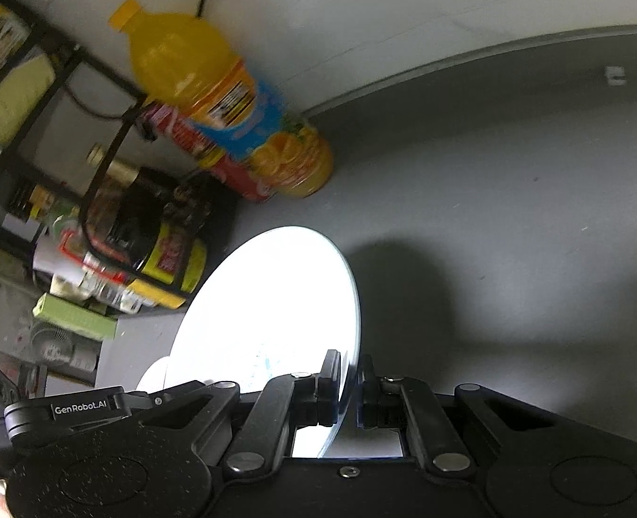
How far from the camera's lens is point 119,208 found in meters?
0.332

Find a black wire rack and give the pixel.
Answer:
(81,163)

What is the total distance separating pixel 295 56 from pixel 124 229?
0.248 metres

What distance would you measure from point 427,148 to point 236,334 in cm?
23.3

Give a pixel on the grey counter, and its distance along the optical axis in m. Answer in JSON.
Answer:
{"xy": [528, 229], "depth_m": 0.213}

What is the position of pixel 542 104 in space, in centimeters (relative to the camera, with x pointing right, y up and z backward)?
(19.4, 14.1, -24.0)

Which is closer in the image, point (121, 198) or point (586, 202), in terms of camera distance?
point (586, 202)

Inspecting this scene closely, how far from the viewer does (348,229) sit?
0.320 meters

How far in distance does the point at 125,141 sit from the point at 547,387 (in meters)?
0.477

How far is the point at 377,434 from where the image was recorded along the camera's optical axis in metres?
0.218

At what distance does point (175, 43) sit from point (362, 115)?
20.2 centimetres

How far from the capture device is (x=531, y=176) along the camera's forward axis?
0.743 ft

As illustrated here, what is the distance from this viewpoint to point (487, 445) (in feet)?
0.196

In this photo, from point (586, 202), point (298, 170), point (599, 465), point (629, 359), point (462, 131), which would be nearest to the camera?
point (599, 465)

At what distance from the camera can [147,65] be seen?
23.0 cm

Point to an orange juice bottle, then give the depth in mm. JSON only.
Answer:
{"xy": [232, 102], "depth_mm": 269}

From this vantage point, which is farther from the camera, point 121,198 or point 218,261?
point 218,261

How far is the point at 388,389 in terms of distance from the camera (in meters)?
0.094

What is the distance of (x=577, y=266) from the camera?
18.1cm

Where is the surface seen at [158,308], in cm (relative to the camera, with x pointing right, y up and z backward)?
(-23.5, -7.0, -47.1)
